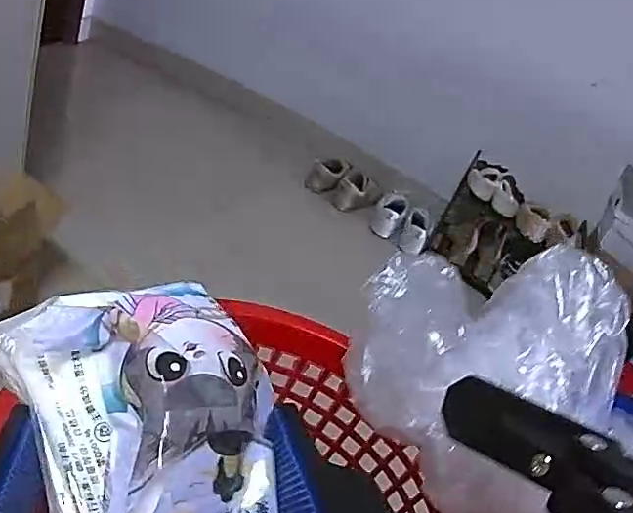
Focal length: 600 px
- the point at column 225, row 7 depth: 1.94 m
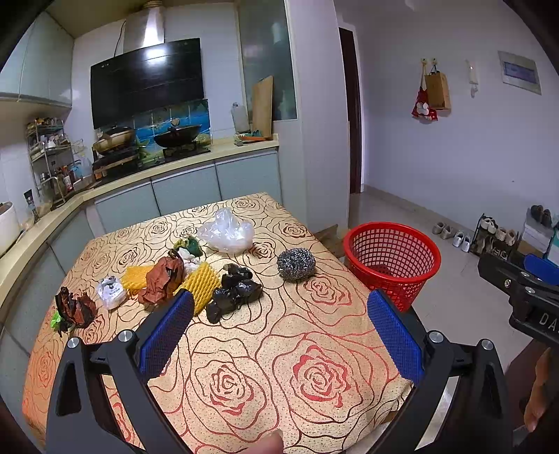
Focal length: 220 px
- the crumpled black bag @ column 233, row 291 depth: 0.28 m
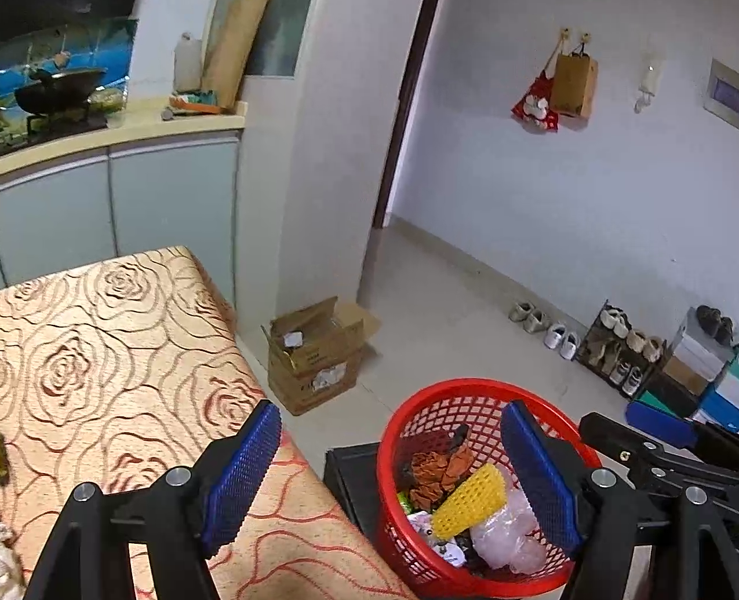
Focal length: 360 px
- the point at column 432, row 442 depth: 0.33 m
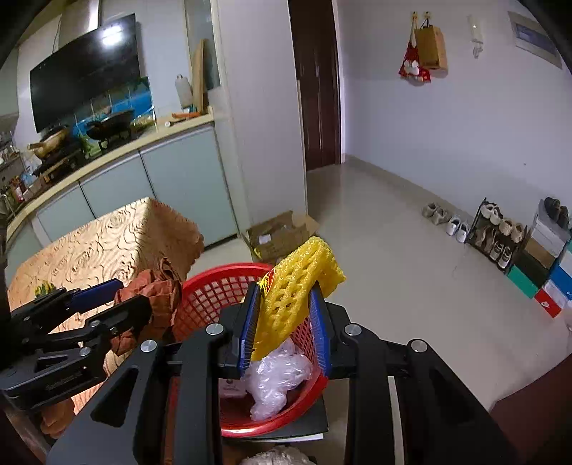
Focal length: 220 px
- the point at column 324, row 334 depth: 0.08 m
